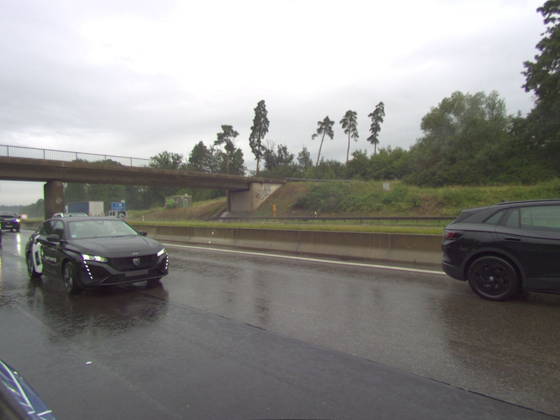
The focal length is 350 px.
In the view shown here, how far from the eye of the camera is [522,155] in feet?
125

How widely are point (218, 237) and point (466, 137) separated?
125 ft

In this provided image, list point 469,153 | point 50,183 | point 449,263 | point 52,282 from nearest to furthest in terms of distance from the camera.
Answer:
1. point 449,263
2. point 52,282
3. point 50,183
4. point 469,153

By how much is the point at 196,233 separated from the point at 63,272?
10.3 meters

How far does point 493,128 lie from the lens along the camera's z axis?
133ft

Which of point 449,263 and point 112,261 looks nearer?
point 449,263

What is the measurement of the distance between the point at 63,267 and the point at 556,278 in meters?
8.41

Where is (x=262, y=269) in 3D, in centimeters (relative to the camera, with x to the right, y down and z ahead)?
(-67, 226, 1374)

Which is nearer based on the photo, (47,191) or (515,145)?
(47,191)

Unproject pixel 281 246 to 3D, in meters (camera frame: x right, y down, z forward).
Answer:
(0.06, 1.34, 13.04)

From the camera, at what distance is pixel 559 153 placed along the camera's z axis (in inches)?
1518

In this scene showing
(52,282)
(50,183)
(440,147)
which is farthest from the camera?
(440,147)

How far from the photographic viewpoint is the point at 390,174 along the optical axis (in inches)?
2824

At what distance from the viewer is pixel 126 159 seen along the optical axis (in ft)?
126

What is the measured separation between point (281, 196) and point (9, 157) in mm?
31822

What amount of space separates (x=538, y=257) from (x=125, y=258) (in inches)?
284

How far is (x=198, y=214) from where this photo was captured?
64765 mm

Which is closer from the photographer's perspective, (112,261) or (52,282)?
(112,261)

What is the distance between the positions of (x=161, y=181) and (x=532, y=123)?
4338 centimetres

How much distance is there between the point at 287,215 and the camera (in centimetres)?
4854

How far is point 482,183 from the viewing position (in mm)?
40285

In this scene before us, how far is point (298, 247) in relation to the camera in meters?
12.5

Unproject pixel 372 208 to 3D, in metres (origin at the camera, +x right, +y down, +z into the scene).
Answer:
(10.66, -0.22, 39.76)
